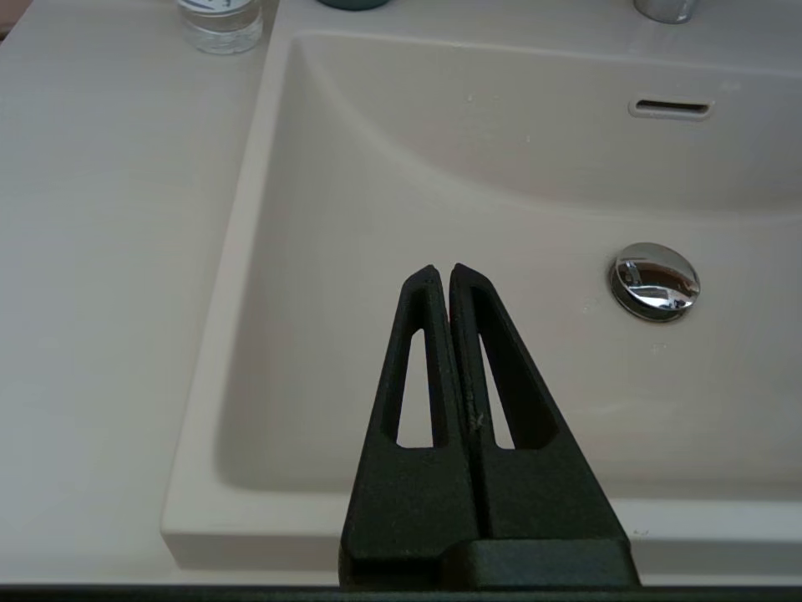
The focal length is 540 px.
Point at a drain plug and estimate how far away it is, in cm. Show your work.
Pixel: (653, 278)
Endpoints: (616, 257), (689, 306)
Size in the image = sqrt((689 - 616)**2 + (306 - 257)**2) = 88 px
Real size ~ 6.8 cm
Distance from the camera = focal length * real size / size in the image = 540 * 6.8 / 88 = 41.7 cm
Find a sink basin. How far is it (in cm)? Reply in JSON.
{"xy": [509, 155], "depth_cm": 45.5}
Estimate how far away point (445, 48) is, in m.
0.401
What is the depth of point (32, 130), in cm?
38.9
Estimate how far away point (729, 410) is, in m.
0.383
